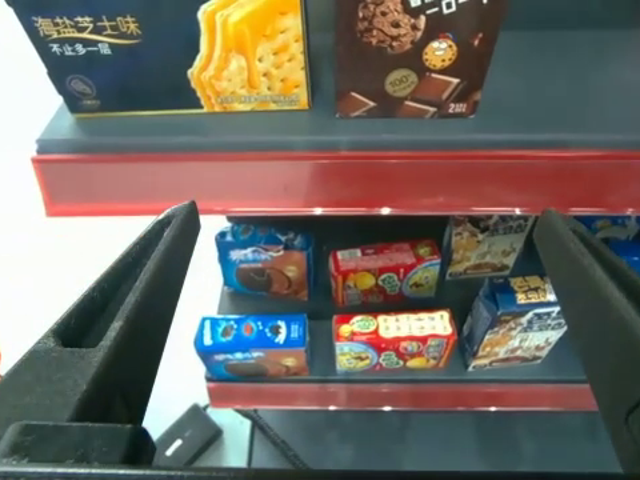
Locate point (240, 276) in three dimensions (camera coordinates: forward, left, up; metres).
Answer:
(0.655, 0.117, -0.055)

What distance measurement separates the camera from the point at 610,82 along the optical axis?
0.980 feet

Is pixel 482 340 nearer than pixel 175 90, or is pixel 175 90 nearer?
pixel 175 90

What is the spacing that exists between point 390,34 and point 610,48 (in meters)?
0.206

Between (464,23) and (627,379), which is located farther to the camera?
(464,23)

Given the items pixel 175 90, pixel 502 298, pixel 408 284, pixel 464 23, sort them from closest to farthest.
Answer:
pixel 464 23, pixel 175 90, pixel 502 298, pixel 408 284

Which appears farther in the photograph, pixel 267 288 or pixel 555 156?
pixel 267 288

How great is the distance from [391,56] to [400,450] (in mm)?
792

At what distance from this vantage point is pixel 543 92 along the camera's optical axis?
0.292m

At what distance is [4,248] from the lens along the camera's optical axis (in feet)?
4.765

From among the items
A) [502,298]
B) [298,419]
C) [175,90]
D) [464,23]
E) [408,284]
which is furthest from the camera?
[298,419]

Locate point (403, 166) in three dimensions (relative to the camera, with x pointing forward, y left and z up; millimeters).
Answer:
(270, -52, 46)

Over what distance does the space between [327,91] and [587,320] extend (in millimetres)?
240

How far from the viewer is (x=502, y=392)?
576 mm

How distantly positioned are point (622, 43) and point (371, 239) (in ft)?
1.265

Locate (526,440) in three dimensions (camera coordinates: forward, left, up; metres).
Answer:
(0.832, -0.404, -0.393)

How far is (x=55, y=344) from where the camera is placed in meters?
0.079

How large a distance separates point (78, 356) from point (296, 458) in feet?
2.846

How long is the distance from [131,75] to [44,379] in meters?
0.248

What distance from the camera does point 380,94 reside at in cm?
26.7

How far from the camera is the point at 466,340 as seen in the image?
57.4 cm

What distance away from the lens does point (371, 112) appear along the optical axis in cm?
27.8

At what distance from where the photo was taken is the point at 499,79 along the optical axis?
30.4cm
